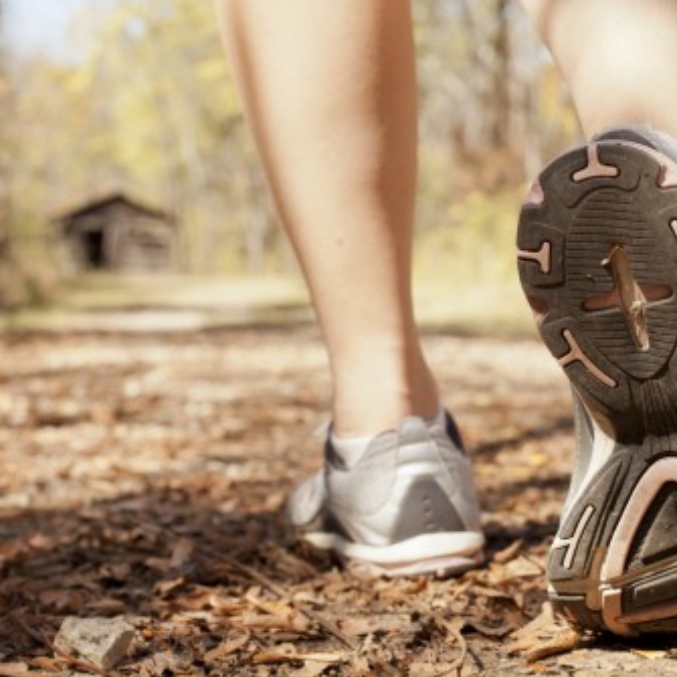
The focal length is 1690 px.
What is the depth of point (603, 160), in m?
0.659
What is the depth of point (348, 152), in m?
0.838
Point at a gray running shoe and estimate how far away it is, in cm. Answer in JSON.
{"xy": [655, 395], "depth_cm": 67.2}
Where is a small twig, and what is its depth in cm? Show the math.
Pixel: (285, 597)
Opposite edges: (209, 550), (356, 647)
Size in the image = √((356 - 209)² + (647 - 550)²) = 176 px
True size ≈ 8.9 cm
Distance = focal length · true size / size in the image = 1690 · 8.9 / 176 = 85.5 cm
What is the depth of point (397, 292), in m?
0.860
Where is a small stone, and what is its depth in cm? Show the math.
Pixel: (95, 639)
Opposite edges: (55, 635), (130, 643)
Size in the image = √((130 - 55)² + (643 - 635)²) = 75 px
True size ≈ 3.2 cm
Distance = focal length · true size / size in the image = 1690 · 3.2 / 75 = 72.1 cm
